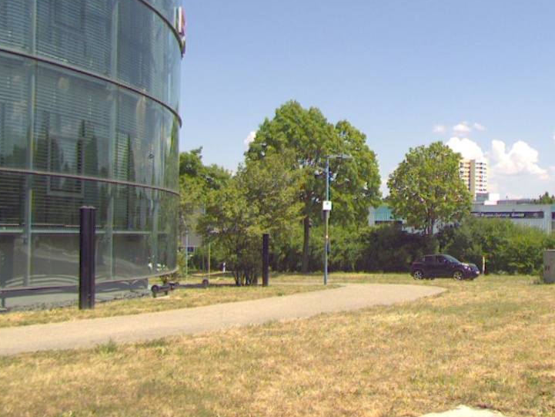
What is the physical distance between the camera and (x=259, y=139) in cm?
6279

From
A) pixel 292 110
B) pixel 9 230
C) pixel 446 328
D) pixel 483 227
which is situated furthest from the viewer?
pixel 483 227

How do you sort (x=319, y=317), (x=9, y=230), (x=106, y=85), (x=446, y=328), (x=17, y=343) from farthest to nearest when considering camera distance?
(x=106, y=85), (x=9, y=230), (x=319, y=317), (x=446, y=328), (x=17, y=343)

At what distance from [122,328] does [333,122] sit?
50757mm

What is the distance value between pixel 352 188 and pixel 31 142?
159 feet

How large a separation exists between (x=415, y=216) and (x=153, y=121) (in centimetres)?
5603

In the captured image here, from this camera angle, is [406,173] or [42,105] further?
[406,173]

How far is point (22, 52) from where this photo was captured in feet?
48.7

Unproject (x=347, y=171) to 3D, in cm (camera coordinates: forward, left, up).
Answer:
(6034, -559, 282)

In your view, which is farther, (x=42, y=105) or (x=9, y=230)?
(x=42, y=105)

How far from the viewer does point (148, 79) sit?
2034cm

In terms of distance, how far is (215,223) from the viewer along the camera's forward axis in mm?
29995

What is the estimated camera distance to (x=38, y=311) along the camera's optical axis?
43.8ft

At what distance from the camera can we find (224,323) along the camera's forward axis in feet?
37.1

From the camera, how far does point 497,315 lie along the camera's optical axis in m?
11.9

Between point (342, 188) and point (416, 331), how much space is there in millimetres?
50996

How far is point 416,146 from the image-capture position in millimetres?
72884

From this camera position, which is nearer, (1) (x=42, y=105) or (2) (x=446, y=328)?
(2) (x=446, y=328)

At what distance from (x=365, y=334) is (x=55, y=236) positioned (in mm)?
9099

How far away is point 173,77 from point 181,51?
209 centimetres

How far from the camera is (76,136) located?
1700cm

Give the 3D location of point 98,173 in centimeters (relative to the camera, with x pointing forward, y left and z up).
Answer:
(1678, 388, 72)

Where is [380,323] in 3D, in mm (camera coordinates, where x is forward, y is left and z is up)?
(11165, -1522, -1626)
